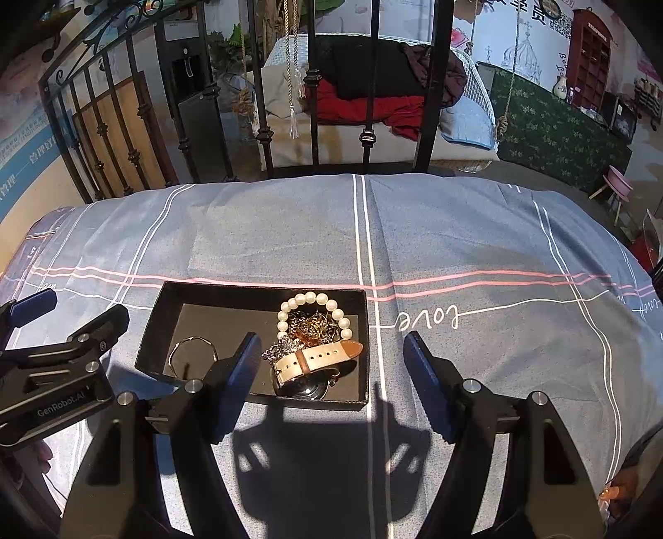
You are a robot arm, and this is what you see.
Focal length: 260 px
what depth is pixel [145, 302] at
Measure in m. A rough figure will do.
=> Approximately 0.24 m.
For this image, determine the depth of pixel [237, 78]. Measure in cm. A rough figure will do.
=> Approximately 141 cm.
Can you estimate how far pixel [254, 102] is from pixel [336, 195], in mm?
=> Approximately 880 mm.
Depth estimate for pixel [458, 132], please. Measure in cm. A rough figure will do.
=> Approximately 84 cm.
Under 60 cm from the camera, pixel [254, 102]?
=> No.
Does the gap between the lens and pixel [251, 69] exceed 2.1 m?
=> No.
